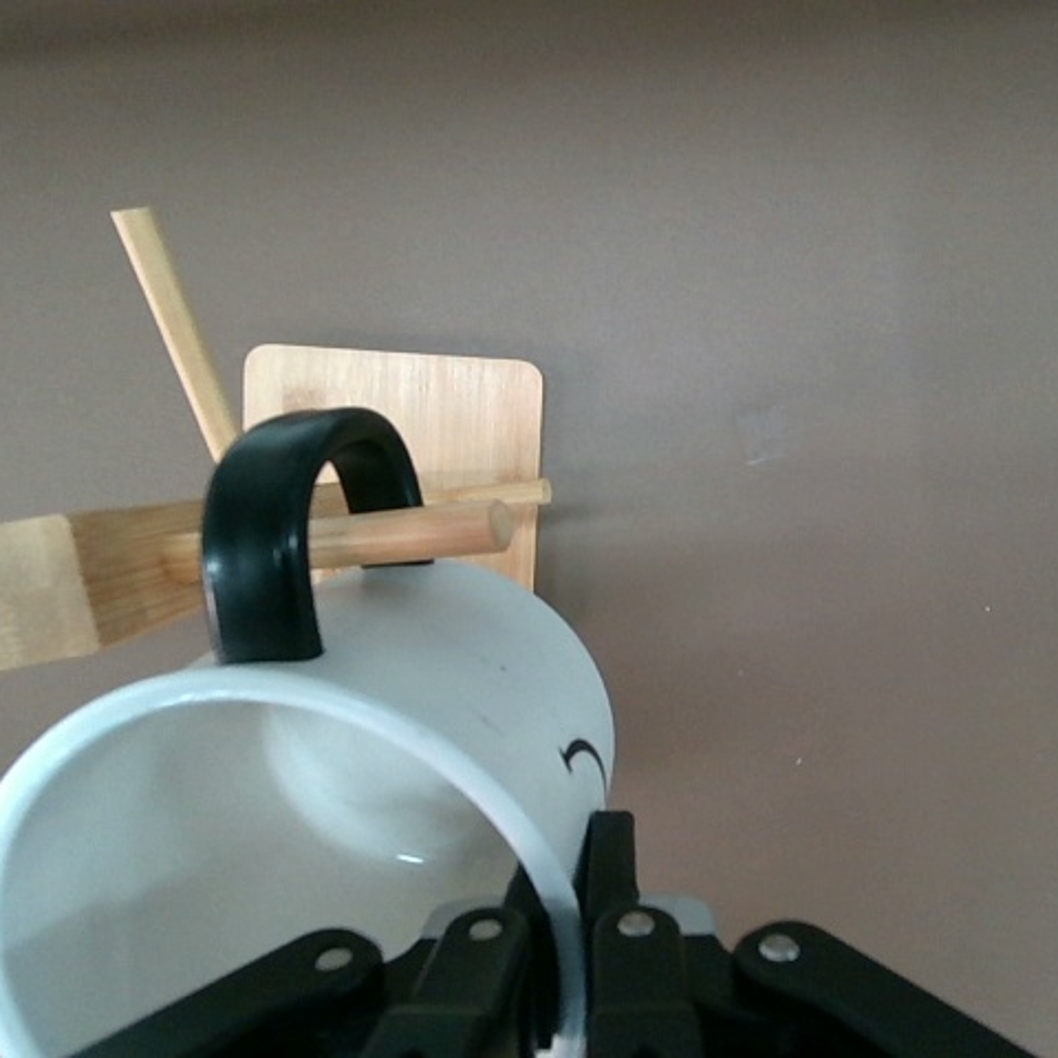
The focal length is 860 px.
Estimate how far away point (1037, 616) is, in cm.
51.4
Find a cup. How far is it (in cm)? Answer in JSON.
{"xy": [358, 772], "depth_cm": 21.2}
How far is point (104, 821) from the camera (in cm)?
15.4
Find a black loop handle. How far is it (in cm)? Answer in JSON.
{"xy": [265, 474], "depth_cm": 12.9}
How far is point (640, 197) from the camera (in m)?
0.474
